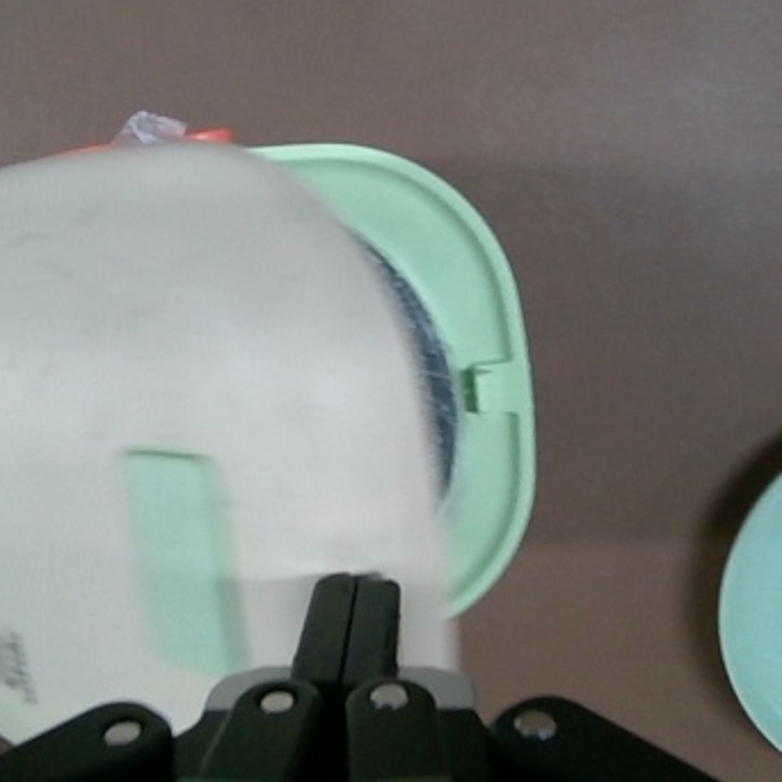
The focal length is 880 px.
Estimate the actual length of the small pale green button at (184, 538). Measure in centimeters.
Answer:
4.4 cm
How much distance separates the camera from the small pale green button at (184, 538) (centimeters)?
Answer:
17.0 cm
